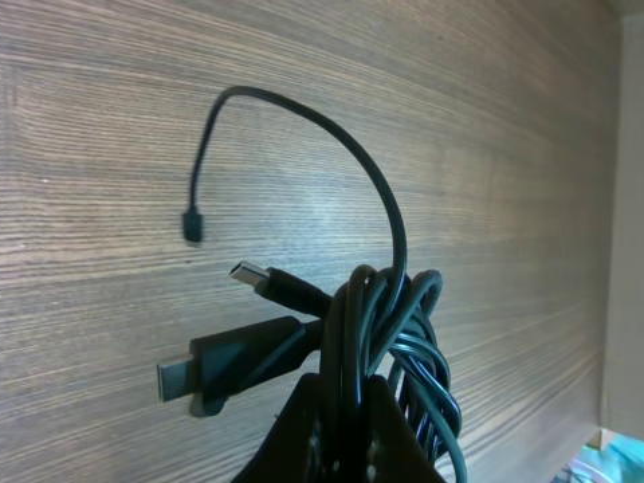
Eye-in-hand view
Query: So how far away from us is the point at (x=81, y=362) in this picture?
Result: The estimated depth of the point at (x=81, y=362) from the camera is 0.234 m.
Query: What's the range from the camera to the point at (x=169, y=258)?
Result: Seen from the camera, the point at (x=169, y=258) lies at a depth of 0.260 m.
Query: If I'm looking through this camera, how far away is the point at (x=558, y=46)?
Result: The point at (x=558, y=46) appears at a camera distance of 0.590 m.
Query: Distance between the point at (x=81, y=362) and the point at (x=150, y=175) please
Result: The estimated distance from the point at (x=150, y=175) to the point at (x=81, y=362) is 0.107 m.
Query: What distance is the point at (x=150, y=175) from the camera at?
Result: The estimated depth of the point at (x=150, y=175) from the camera is 0.251 m.
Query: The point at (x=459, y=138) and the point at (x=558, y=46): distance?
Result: The distance of the point at (x=459, y=138) from the point at (x=558, y=46) is about 0.292 m.
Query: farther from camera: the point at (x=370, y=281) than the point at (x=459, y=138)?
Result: no
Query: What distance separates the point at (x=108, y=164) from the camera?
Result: As far as I can tell, the point at (x=108, y=164) is 0.236 m from the camera.
